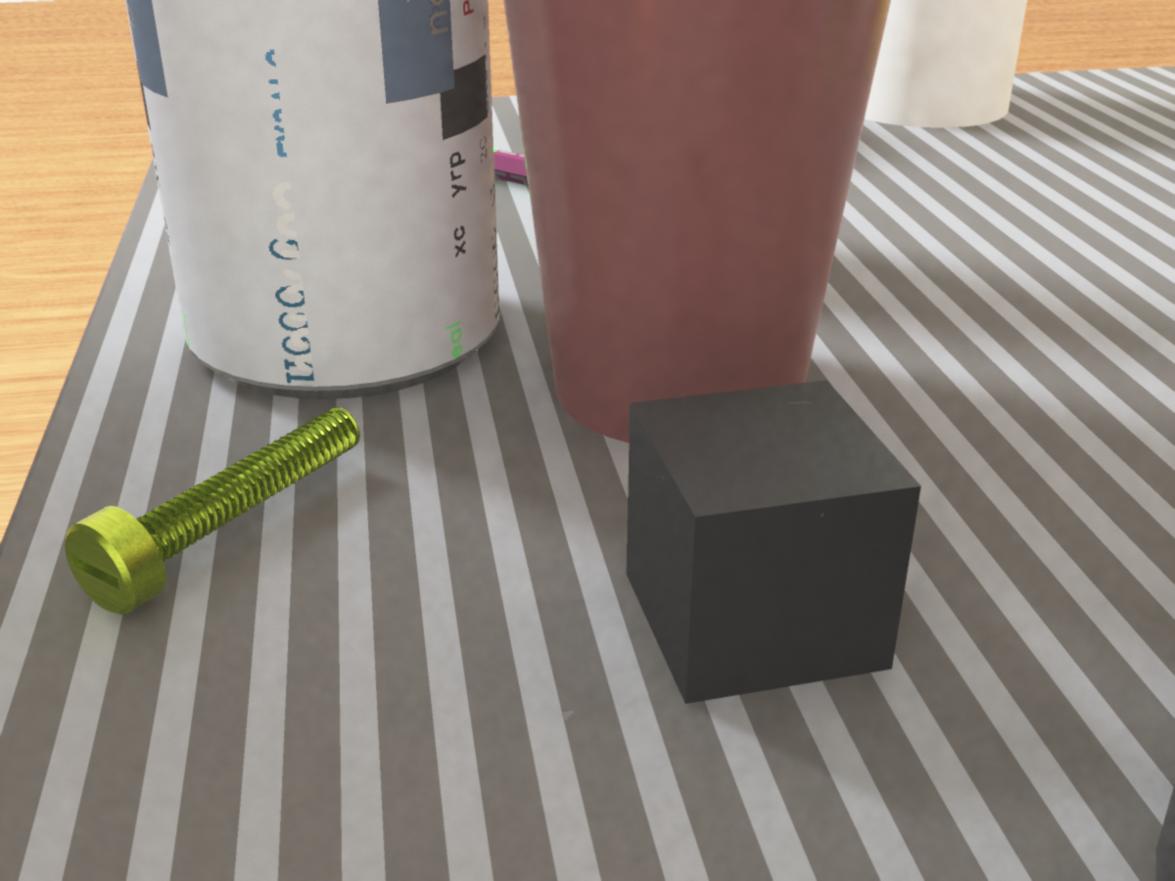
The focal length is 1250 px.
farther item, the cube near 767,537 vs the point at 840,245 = The point at 840,245.
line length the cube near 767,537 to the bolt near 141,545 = 3.5 in.
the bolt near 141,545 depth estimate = 7.1 in.
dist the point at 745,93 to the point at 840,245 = 5.3 in.
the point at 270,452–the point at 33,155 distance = 114.9 in.
